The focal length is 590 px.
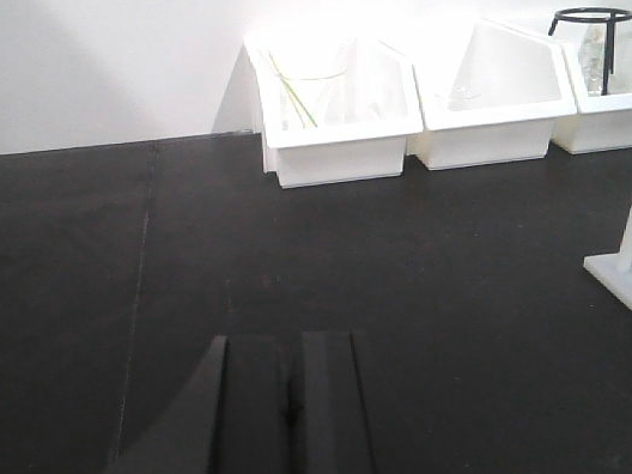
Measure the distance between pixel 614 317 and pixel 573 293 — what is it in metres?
0.03

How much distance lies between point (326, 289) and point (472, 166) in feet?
0.87

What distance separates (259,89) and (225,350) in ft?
1.70

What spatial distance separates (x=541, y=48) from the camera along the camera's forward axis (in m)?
0.65

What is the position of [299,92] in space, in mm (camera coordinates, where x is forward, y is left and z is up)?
(745, 21, 183)

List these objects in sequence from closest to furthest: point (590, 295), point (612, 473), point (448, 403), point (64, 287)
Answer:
point (612, 473) < point (448, 403) < point (590, 295) < point (64, 287)

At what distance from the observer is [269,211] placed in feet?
1.84

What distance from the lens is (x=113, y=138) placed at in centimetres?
74.6

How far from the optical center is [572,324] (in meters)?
0.40

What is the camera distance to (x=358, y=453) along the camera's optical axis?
8.1 centimetres

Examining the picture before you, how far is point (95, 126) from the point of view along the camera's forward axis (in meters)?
0.74

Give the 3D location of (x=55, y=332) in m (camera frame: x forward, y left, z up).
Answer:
(0.409, 0.183, -0.067)

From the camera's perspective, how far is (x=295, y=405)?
93 millimetres

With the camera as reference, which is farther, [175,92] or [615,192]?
[175,92]

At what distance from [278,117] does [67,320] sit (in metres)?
0.27

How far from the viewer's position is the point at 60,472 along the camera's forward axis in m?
0.30

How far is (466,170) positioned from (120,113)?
1.399ft

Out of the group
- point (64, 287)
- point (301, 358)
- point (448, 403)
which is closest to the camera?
point (301, 358)

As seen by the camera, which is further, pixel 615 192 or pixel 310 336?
pixel 615 192

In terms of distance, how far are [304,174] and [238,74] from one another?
223 mm

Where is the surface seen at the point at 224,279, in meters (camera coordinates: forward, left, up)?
(0.460, 0.072, -0.033)

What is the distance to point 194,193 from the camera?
605mm

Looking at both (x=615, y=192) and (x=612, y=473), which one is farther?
(x=615, y=192)
